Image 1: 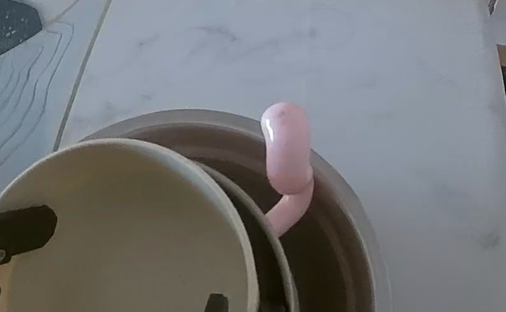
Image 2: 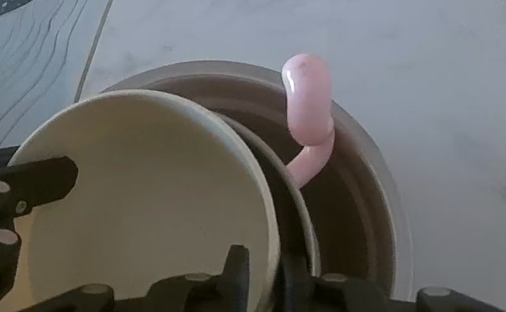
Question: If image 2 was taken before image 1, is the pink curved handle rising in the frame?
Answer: no

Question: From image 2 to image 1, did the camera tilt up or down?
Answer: up

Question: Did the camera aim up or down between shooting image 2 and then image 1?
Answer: up

